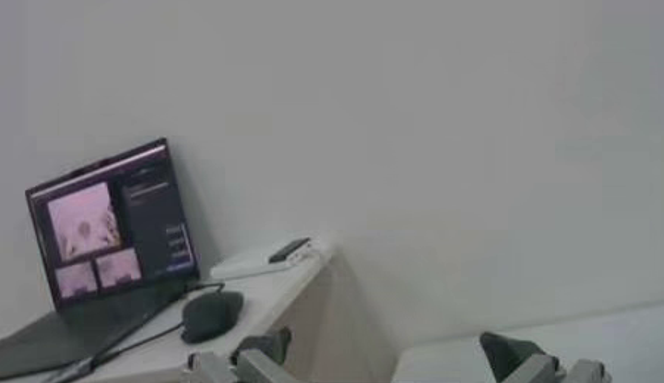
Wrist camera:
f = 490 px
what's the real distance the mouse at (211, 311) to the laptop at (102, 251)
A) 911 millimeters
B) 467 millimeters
B)
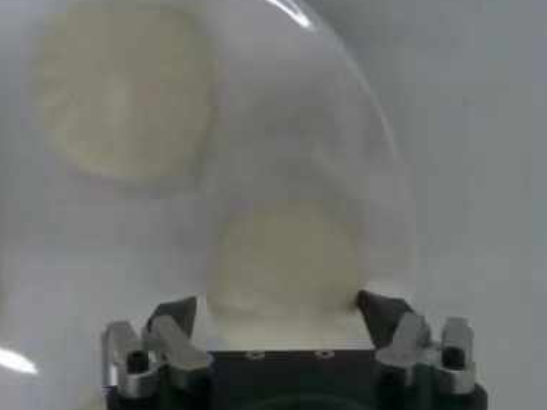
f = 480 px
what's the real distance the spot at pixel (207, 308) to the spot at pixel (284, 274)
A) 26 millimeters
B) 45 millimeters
B)
